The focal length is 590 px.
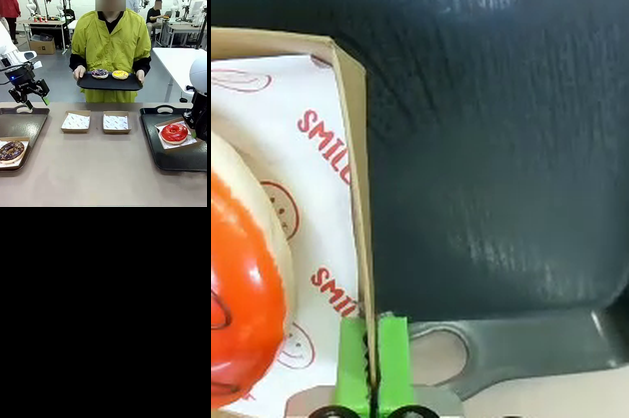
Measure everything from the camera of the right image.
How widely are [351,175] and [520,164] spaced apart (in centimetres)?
12.9

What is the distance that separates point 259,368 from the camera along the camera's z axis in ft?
0.475

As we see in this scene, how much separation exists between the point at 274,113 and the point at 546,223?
6.37 inches

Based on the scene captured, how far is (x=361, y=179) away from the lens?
0.463 feet

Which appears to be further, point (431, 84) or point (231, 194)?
point (431, 84)

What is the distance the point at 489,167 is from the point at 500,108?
0.086 feet

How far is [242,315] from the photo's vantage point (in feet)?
0.438

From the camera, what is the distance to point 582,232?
270mm

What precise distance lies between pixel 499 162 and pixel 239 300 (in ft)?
0.482

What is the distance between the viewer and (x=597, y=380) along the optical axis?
316 millimetres

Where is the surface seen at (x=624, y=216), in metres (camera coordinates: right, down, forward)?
(0.097, 0.004, 0.268)

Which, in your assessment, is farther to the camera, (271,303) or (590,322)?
(590,322)

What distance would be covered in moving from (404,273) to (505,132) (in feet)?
0.258

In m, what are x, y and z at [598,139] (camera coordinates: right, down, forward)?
(0.079, -0.030, 0.251)

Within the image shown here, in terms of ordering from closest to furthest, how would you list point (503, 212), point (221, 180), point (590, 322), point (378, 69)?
1. point (221, 180)
2. point (378, 69)
3. point (503, 212)
4. point (590, 322)

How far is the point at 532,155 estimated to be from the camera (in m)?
0.251

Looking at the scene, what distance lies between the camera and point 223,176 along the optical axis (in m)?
0.130

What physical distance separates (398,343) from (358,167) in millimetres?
42

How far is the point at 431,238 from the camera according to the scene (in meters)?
0.264

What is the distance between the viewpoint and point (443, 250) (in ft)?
0.876

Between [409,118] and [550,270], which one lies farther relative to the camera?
[550,270]

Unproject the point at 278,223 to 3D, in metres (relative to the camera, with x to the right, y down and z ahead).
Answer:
(-0.034, 0.003, 0.142)

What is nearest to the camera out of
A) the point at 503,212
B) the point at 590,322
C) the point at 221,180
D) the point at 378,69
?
the point at 221,180
